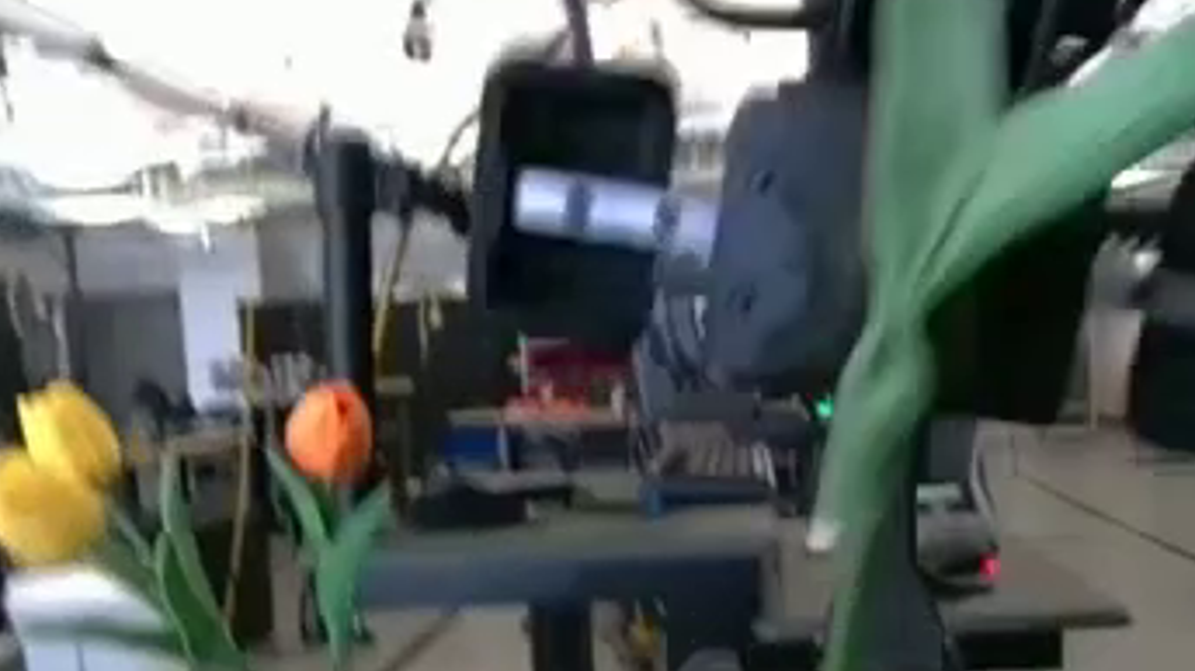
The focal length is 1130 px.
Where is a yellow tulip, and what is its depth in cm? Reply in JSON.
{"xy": [43, 512], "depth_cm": 43.2}
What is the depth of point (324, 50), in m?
4.704
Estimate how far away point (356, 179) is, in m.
1.079
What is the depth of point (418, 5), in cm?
463.3
